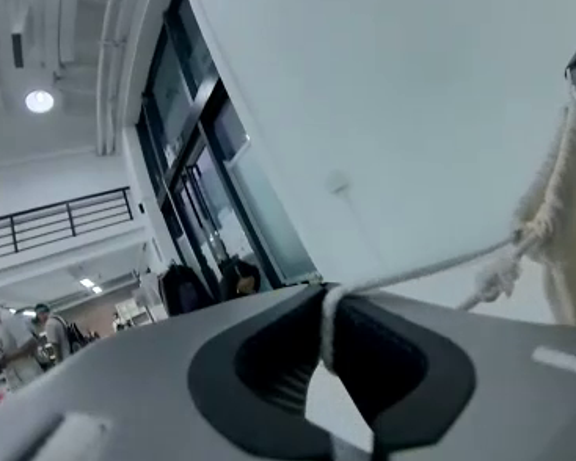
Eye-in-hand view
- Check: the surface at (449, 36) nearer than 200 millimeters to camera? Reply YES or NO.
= NO
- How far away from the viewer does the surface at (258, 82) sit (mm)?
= 1168
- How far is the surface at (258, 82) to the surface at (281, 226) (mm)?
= 1189
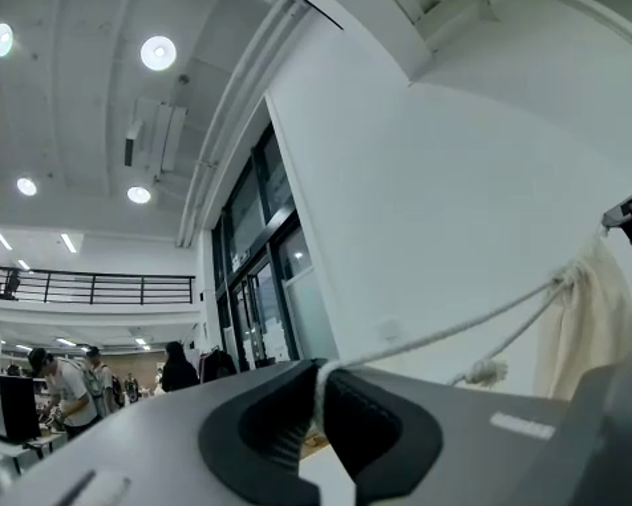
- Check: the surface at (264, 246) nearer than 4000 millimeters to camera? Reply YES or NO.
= YES
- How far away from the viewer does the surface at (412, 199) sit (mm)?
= 942
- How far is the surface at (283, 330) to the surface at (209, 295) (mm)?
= 3150
